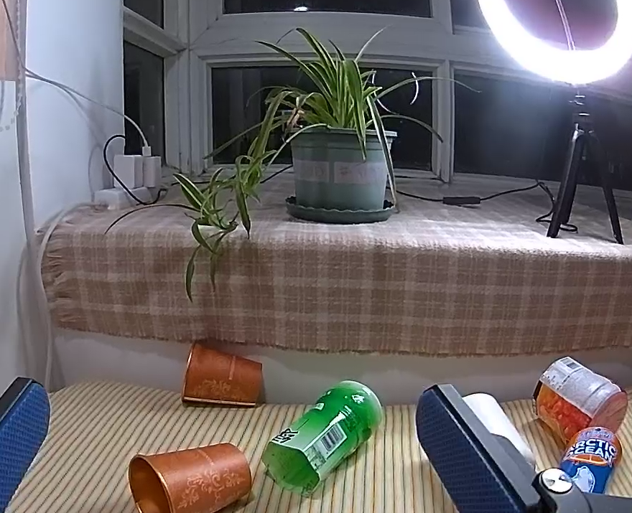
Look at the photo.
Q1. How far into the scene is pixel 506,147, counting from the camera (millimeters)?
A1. Looks like 1201 millimeters.

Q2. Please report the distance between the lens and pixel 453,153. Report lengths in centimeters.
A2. Estimated at 119.6 centimeters.

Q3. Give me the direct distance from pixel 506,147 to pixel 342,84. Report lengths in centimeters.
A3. Just about 85.2 centimeters.

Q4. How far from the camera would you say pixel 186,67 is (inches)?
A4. Around 43.1 inches.

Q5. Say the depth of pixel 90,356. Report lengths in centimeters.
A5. Close to 51.1 centimeters.

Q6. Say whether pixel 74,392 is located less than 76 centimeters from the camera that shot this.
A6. Yes

